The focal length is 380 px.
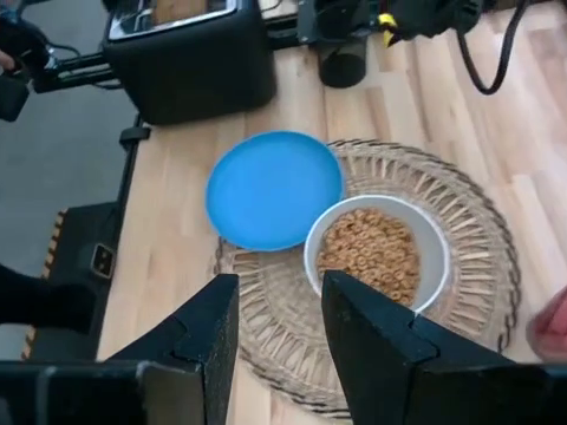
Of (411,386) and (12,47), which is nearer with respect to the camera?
(411,386)

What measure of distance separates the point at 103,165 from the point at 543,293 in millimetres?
1734

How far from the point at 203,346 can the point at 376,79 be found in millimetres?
665

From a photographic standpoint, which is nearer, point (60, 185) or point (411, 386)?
point (411, 386)

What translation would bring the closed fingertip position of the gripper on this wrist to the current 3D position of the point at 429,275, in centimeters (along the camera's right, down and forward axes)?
(15.9, 5.1, 32.6)

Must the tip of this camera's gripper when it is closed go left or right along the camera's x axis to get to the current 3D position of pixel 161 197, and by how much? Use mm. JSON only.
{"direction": "left", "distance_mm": 197}

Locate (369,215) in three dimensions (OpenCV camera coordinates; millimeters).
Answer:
(102, 4, 471)

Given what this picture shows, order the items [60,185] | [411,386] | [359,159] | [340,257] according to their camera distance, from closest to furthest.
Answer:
[411,386] < [340,257] < [359,159] < [60,185]

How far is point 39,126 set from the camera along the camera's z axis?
1.937m

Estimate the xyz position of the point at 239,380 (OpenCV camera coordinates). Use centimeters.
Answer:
(-5.3, 20.1, 45.1)

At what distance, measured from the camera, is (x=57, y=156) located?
1.804m

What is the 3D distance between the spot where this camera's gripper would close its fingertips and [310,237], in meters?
0.340

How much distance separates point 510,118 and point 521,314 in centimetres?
29.0

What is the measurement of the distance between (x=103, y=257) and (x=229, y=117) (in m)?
0.314

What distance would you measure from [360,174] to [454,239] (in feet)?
0.495

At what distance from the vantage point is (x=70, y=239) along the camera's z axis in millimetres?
1495

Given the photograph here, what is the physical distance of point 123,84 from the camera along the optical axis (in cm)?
58.3

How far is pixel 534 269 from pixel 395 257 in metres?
0.171

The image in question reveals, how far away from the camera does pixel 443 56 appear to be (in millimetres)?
661

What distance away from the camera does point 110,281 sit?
53.7 cm

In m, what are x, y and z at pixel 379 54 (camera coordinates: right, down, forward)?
(0.167, -0.275, 0.685)

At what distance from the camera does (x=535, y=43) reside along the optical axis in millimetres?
645

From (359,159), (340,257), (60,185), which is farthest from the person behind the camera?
(60,185)

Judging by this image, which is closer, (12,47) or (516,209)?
(516,209)

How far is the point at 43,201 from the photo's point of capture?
65.77 inches

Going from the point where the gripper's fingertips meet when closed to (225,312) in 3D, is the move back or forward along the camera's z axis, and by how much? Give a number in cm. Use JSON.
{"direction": "back", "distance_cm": 3.4}

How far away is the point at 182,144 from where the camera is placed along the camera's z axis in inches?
25.55
